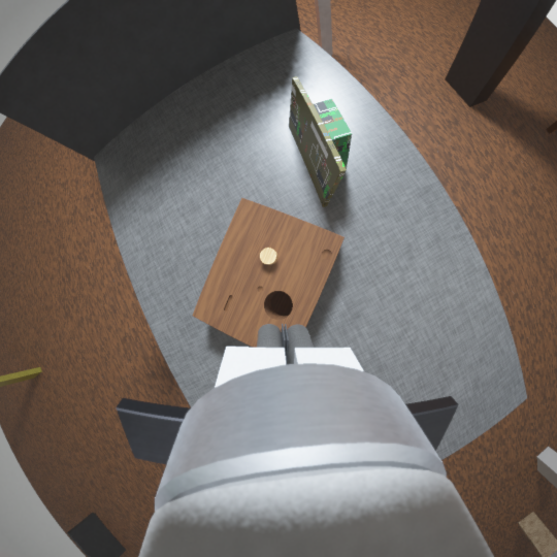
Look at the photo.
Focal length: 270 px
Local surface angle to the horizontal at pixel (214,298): 0°
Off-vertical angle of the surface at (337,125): 90°
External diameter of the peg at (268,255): 1 inch
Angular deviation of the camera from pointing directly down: 10°
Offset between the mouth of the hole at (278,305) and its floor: 2 inches
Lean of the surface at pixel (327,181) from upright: 11°
